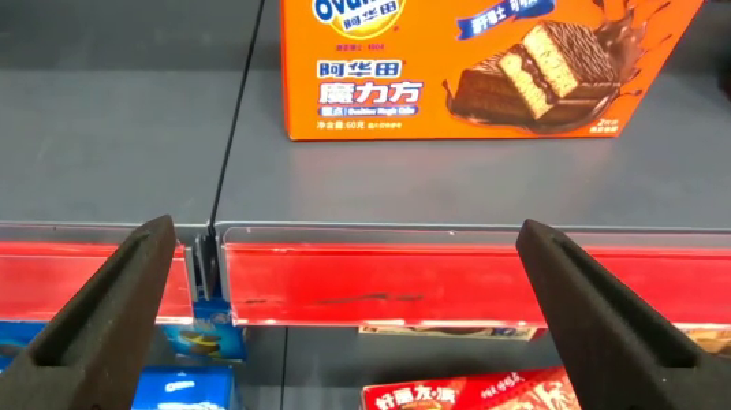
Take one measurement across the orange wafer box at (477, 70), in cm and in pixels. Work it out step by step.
Physical size ≈ 17.6 cm
Edge pixels: (283, 70), (659, 70)
Size in pixels = 659 - 283 = 376 px
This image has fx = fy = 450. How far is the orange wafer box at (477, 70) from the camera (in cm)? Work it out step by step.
Distance = focal length * physical size / size in pixels = 450 * 17.6 / 376 = 21.1 cm
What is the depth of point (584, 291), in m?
0.09
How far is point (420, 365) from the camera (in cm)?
55.3
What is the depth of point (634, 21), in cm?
19.3
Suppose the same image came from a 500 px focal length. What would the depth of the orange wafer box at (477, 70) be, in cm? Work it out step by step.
Distance = focal length * physical size / size in pixels = 500 * 17.6 / 376 = 23.4 cm
